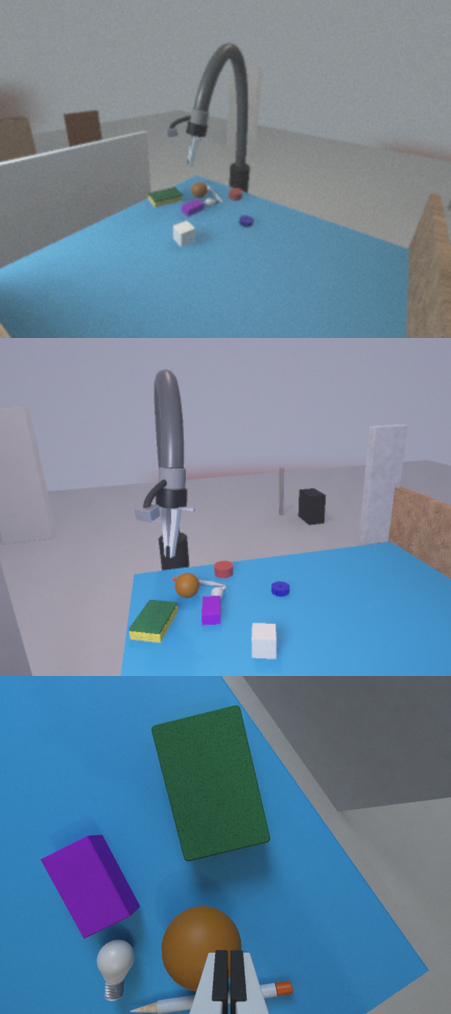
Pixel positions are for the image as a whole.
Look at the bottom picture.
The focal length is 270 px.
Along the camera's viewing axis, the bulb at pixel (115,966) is 199 millimetres out.
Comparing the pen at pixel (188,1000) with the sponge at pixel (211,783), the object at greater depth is the pen.
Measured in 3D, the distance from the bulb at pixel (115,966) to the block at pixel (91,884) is 63 millimetres.
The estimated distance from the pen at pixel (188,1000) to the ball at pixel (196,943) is 82 millimetres.
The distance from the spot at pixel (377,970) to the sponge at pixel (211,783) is 204 millimetres.
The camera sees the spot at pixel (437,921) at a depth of 1062 millimetres.
